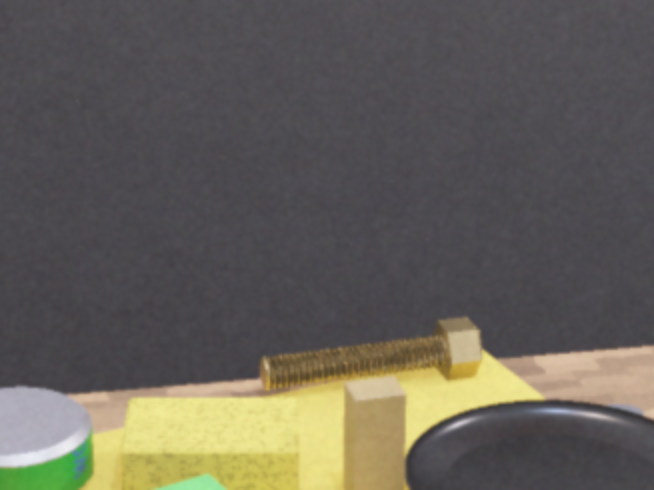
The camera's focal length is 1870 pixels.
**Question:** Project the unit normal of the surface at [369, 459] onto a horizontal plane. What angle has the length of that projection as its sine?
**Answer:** 90°

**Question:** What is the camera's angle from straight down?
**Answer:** 67°

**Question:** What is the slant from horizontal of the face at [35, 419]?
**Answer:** 0°

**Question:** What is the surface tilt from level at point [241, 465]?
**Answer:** 90°

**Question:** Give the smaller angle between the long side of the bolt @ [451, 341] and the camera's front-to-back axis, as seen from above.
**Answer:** 73°

